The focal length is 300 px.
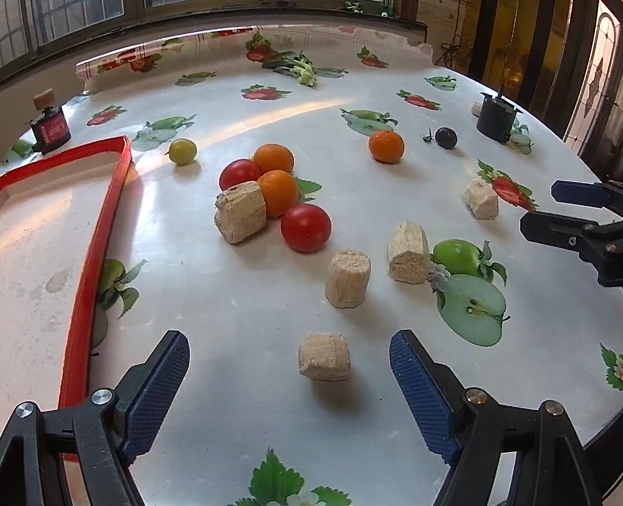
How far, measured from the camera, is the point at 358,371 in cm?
15.0

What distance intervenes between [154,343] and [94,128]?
0.395 metres

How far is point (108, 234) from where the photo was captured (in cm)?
19.5

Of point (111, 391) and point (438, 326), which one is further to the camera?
point (438, 326)

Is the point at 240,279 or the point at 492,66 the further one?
the point at 492,66

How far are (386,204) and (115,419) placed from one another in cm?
23.6

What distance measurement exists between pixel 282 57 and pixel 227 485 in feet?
2.104

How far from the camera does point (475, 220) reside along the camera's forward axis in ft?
0.803

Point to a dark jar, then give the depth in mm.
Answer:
[52, 128], 289 mm

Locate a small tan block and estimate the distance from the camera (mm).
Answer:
(325,355), 134 mm

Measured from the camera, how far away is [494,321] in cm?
17.5

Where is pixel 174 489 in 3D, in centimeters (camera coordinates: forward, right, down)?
(9.8, -6.1, 11.0)

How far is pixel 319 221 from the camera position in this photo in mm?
189

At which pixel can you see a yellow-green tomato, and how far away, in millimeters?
[182,150], 259 millimeters

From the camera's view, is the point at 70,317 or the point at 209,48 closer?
the point at 70,317

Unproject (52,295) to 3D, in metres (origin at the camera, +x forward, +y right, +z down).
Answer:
(0.155, -0.183, 0.031)

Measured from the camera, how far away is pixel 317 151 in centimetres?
29.9

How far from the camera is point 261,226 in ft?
0.669

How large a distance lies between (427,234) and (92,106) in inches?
23.84

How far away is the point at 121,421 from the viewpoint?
0.059m

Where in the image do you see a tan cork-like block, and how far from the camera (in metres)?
[240,211], 0.187 metres
